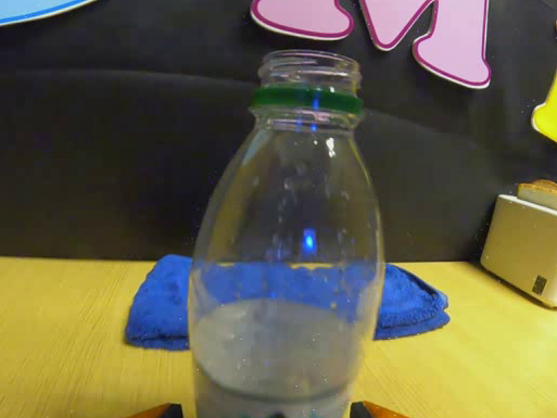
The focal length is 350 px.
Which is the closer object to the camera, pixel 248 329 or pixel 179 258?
pixel 248 329

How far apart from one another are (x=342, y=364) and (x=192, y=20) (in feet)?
1.284

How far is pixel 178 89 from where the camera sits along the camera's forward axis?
35.9 centimetres

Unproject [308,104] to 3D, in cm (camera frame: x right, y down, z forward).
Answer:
(0.8, -3.0, 8.6)

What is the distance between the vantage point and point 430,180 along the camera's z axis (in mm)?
489

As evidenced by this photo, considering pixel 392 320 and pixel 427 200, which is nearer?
pixel 392 320

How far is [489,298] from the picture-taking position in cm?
42.7

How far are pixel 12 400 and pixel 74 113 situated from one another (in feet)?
1.091

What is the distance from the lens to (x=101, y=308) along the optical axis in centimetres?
28.3

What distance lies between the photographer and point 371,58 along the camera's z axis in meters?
0.388

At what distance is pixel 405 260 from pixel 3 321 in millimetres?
554

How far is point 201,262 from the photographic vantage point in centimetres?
9.1

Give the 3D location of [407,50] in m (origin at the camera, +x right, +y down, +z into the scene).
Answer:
(0.166, -0.239, 0.391)

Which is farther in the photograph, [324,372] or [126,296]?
[126,296]

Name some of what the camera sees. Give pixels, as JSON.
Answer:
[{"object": "water bottle", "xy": [285, 312]}]

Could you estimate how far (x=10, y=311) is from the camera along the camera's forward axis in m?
0.244

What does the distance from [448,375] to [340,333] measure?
23.5 cm

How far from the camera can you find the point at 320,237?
0.268ft
